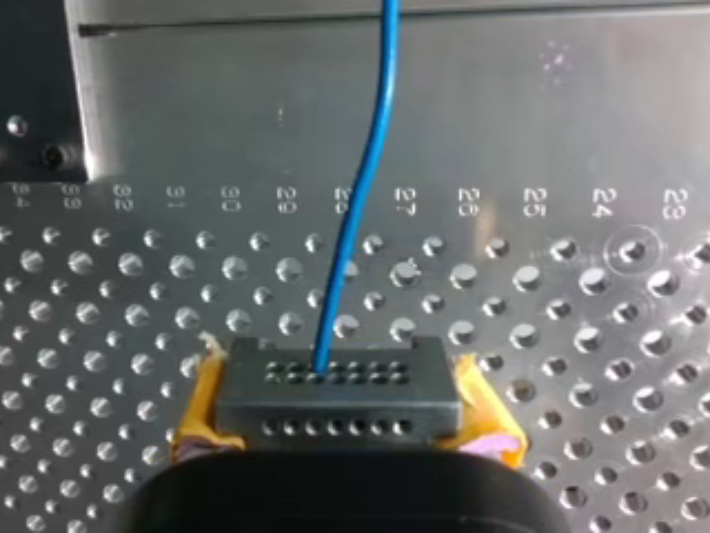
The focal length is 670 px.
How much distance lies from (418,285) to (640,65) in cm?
9.2

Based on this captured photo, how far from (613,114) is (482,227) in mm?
50

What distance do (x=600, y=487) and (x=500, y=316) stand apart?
0.072 m

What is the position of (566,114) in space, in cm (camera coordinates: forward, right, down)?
(20.3, 6.3, -4.5)

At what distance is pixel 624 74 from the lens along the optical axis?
0.197 m

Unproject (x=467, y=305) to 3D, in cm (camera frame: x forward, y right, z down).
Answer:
(22.5, 3.7, 1.3)

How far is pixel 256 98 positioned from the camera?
0.711 feet

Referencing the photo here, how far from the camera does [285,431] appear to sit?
10.0 centimetres

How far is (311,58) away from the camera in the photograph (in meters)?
0.210

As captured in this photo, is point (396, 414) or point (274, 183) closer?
point (396, 414)

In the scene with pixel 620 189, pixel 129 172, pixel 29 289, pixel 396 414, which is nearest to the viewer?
pixel 396 414

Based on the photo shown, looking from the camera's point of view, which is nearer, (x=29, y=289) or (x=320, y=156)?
(x=320, y=156)

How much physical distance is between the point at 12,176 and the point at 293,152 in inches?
4.04

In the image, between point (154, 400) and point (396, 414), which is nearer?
point (396, 414)

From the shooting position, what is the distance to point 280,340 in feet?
0.789

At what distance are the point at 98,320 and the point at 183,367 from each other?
3.7cm

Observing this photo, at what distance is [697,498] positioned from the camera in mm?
231

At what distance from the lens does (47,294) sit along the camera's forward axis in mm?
251

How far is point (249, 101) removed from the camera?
21.7cm

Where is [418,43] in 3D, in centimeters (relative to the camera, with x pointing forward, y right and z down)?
(20.4, 1.9, -6.7)

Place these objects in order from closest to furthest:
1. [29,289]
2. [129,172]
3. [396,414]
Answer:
1. [396,414]
2. [129,172]
3. [29,289]

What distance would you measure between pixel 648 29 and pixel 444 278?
0.092 metres

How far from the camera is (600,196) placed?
20.8 cm
